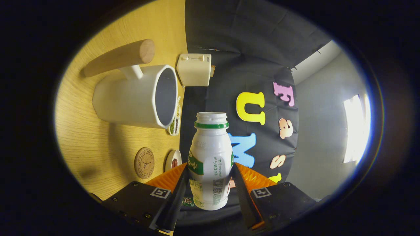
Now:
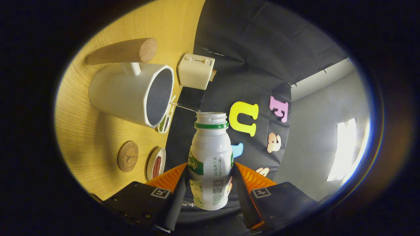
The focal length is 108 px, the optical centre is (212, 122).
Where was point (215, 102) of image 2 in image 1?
[219, 96]
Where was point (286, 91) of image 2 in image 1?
[288, 76]
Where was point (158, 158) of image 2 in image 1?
[174, 160]
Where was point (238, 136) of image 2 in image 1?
[249, 127]
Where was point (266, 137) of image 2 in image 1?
[277, 124]
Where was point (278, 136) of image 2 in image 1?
[288, 121]
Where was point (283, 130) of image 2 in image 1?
[292, 114]
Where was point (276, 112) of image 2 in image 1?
[282, 97]
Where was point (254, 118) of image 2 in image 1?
[262, 106]
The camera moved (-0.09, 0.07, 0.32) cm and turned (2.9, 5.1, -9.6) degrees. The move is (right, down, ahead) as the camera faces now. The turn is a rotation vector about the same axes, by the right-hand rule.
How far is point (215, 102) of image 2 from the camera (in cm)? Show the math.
In image 1: (219, 96)
Lens distortion: too large to triangulate
Depth: about 84.3 cm
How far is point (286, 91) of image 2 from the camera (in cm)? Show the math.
In image 1: (288, 76)
Lens distortion: too large to triangulate
Depth: about 101.0 cm
